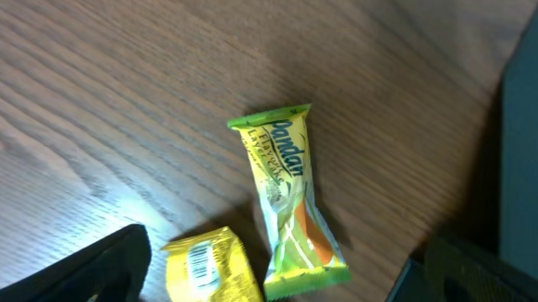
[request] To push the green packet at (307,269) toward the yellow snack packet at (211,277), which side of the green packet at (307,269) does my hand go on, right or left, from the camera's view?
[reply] Right.
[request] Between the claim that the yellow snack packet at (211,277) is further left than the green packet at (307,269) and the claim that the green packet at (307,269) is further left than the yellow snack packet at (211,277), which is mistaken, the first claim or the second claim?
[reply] The second claim.
